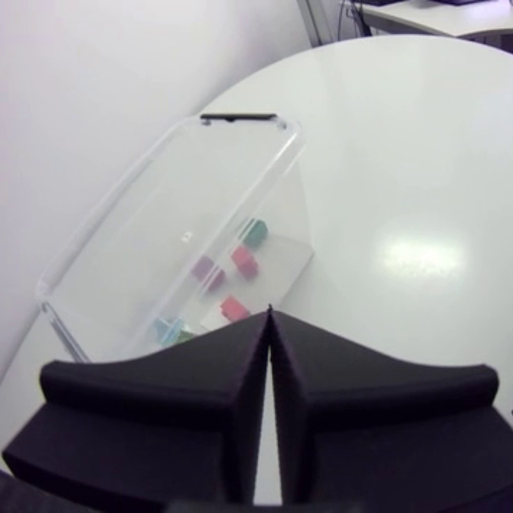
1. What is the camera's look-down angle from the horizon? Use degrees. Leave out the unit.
49
